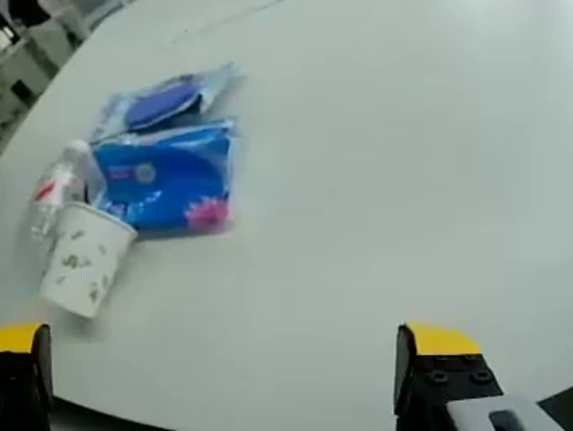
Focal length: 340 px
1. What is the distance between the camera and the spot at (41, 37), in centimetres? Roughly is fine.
Roughly 257 centimetres
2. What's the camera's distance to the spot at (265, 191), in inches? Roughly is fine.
Roughly 10 inches
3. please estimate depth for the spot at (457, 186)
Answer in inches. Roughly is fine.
Roughly 8 inches
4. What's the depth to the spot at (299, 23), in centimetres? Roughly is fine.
Roughly 41 centimetres
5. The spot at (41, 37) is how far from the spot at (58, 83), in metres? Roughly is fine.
Roughly 3.12 metres
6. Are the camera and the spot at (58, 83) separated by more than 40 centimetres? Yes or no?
Yes
